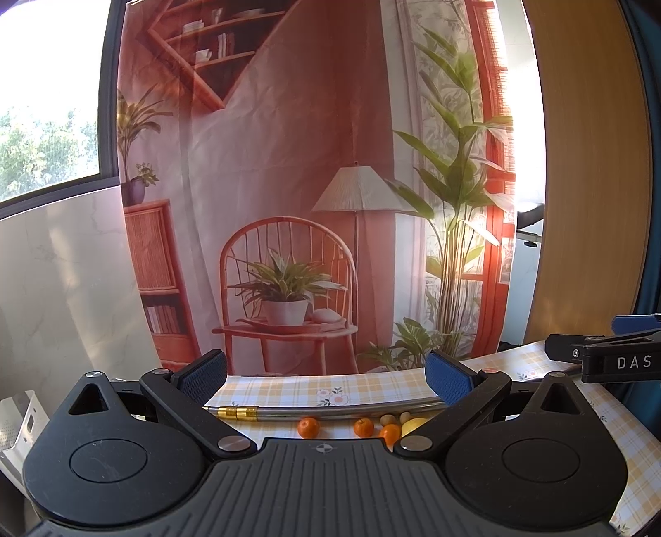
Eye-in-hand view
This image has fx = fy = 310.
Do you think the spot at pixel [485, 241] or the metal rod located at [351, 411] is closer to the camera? the metal rod located at [351, 411]
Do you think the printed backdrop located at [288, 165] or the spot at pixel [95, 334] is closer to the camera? the printed backdrop located at [288, 165]
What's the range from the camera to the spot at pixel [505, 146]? approx. 71.7 centimetres
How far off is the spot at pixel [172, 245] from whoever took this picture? approx. 85.6 centimetres
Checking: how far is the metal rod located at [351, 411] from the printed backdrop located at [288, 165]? approx. 61.0 centimetres
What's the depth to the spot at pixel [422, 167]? approx. 75.9 centimetres
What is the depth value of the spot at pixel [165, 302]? approx. 92.0 centimetres
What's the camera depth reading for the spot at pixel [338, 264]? approx. 86.5 centimetres
